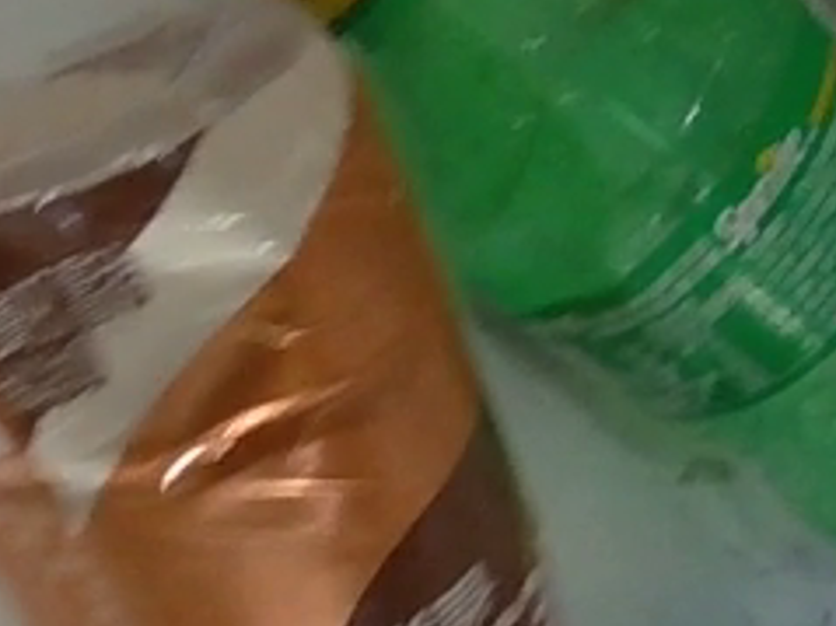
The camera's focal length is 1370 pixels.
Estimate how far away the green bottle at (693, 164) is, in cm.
17.6
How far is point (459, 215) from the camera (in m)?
0.185
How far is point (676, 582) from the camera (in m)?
0.248
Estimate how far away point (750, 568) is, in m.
0.261
